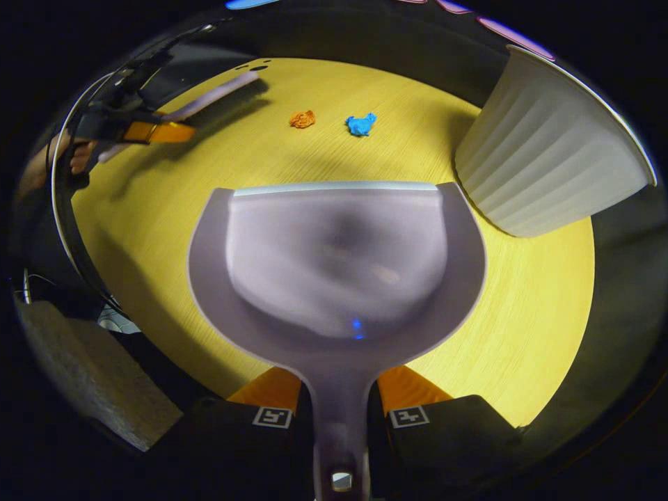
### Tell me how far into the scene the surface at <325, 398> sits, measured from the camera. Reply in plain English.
From the lens, the surface at <325, 398> is about 3.4 in away.

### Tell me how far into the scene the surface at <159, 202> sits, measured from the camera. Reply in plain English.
From the lens, the surface at <159, 202> is about 9.2 in away.

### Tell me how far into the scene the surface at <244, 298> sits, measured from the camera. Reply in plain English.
From the lens, the surface at <244, 298> is about 6.0 in away.

